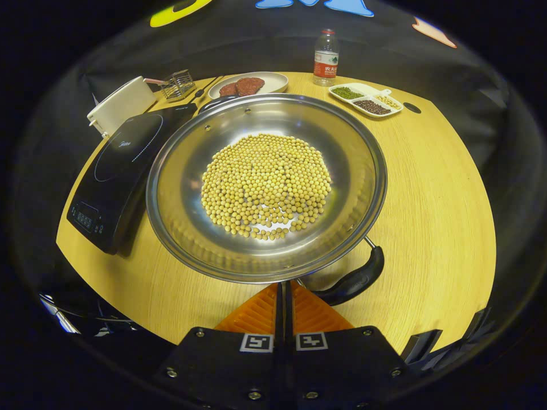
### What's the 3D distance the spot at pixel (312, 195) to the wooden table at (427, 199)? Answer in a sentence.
Measured point to point, the spot at pixel (312, 195) and the wooden table at (427, 199) are 19 cm apart.

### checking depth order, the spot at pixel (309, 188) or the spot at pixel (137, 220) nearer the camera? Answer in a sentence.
Comparing how far the spot at pixel (309, 188) and the spot at pixel (137, 220) are from the camera, the nearer is the spot at pixel (309, 188).

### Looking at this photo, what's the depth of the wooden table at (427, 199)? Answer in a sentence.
In this image, the depth of the wooden table at (427, 199) is roughly 20 cm.

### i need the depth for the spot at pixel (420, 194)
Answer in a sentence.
From the viewpoint of this photo, the spot at pixel (420, 194) is 21 cm away.

